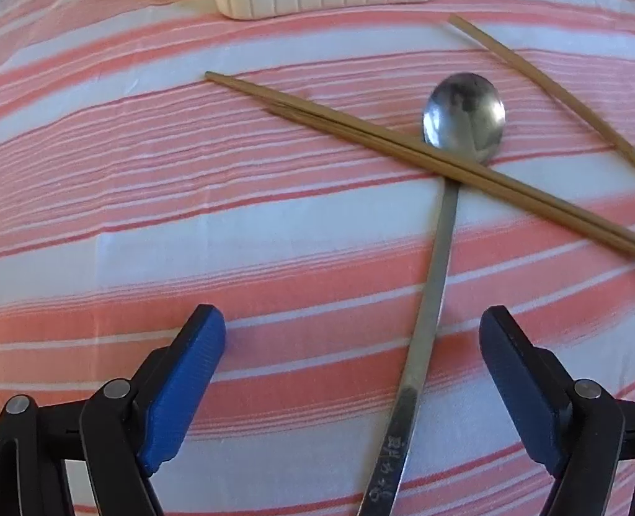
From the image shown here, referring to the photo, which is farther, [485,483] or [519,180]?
[519,180]

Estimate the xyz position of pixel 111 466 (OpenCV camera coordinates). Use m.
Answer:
(-0.036, 0.037, 0.052)

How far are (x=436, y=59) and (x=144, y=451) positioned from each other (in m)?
0.208

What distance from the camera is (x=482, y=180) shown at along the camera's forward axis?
13.9cm

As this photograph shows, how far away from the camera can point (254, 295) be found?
12.9 cm

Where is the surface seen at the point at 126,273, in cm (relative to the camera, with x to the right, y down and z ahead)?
(-7.2, 0.8, 13.3)

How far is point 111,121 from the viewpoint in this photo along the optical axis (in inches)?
6.59

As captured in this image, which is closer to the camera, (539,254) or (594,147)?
(539,254)

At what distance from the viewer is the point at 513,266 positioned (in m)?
0.128

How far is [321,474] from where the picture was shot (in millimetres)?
103

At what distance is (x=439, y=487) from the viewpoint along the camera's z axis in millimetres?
99

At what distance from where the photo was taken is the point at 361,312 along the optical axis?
12.5 centimetres

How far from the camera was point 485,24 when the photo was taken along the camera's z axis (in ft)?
0.639

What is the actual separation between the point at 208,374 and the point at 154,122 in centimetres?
12.5

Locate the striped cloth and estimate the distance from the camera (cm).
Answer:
(104, 202), 14.6 cm

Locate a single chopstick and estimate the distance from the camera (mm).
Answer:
[603,129], 152 mm

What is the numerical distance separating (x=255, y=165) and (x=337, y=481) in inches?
4.72

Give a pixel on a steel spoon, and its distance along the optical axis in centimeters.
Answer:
(439, 269), 12.9 centimeters

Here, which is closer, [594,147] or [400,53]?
[594,147]

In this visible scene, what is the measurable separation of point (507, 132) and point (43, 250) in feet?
0.713
